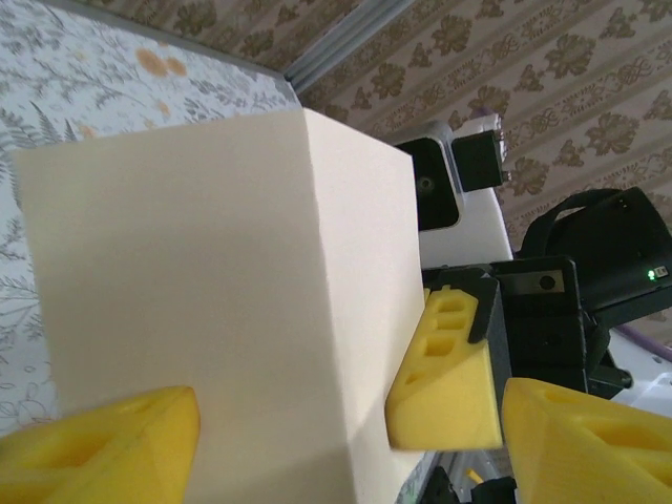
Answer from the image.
<question>how far is the hand from the creased cream paper at (189, 273) at the finger tips</question>
<answer>About 0.045 m</answer>
